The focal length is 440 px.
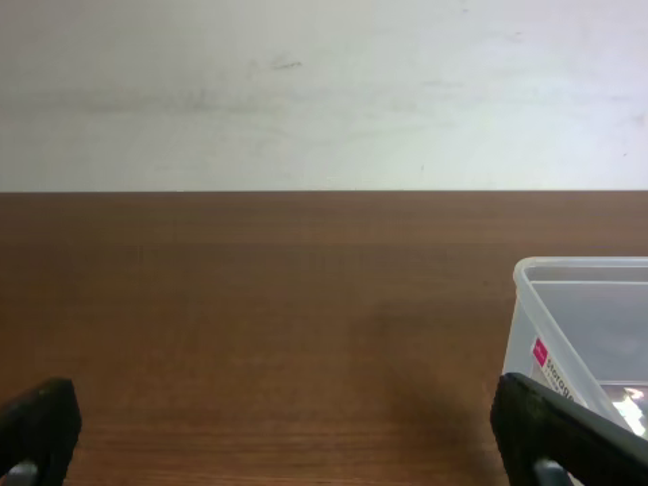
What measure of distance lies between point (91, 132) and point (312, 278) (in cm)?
38.4

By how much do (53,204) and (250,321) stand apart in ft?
1.283

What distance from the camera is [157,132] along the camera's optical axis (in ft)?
1.897

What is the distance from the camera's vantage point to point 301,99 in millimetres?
568

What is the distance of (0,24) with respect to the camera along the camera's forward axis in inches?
19.89

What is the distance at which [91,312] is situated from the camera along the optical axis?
38.1 centimetres

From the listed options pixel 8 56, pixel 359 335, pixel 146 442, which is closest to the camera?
pixel 146 442

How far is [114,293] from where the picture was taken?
0.406 m

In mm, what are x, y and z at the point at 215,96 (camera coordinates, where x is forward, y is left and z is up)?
(560, 142, 190)

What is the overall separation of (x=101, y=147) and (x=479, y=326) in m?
0.525

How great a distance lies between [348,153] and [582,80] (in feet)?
0.993

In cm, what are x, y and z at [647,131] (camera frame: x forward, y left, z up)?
(60.6, -42.3, 14.6)

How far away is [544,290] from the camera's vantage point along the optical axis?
0.934ft

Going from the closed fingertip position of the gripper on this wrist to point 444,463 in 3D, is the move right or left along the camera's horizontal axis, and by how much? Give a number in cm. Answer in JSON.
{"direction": "right", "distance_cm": 8.1}

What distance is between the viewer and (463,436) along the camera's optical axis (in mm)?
286

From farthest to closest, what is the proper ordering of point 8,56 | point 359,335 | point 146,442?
1. point 8,56
2. point 359,335
3. point 146,442

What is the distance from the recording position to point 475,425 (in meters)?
0.293

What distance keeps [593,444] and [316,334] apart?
303 mm

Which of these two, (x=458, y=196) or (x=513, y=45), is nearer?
(x=513, y=45)

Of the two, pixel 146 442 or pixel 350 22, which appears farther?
pixel 350 22

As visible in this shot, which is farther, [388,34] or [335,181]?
[335,181]

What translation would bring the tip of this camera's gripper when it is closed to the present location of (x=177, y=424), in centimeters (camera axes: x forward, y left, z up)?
(18.8, 8.9, -8.7)

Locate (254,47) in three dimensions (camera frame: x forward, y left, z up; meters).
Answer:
(0.536, 0.087, 0.241)

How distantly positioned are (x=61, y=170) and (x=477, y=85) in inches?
22.74

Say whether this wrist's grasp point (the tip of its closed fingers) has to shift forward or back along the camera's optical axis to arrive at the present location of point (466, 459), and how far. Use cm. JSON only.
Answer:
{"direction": "forward", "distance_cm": 17.7}

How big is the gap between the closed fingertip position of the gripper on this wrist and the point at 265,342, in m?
0.267

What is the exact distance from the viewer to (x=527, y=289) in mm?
261
